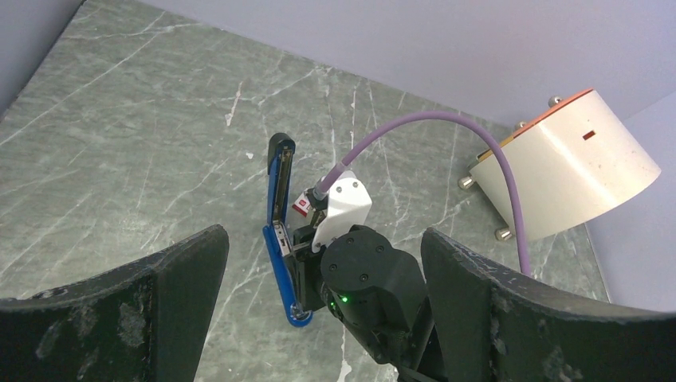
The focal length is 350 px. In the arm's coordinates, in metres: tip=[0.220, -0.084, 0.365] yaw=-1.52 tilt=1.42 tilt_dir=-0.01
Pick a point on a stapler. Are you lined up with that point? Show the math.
Stapler: at (278, 231)
Going straight down, the gripper lands at: (228, 334)
Error right in the image ~ 0.046 m
Error up in the image ~ 0.138 m
Image right, in the arm's axes = (cos(yaw), sin(yaw)) = (cos(-1.52), sin(-1.52)) = (0.051, -0.999)
Image up, in the arm's axes = (-sin(yaw), cos(yaw)) = (0.999, 0.051)
Move = error right * image right + error up * image up = 0.046 * (0.051, -0.999) + 0.138 * (0.999, 0.051) = (0.140, -0.039) m
Goal = tip + move = (0.220, -0.084) + (0.140, -0.039) = (0.360, -0.123) m
Length of the move = sqrt(0.140**2 + (-0.039)**2) = 0.145 m
Lined up (within 0.02 m)? 0.145 >= 0.02, so no
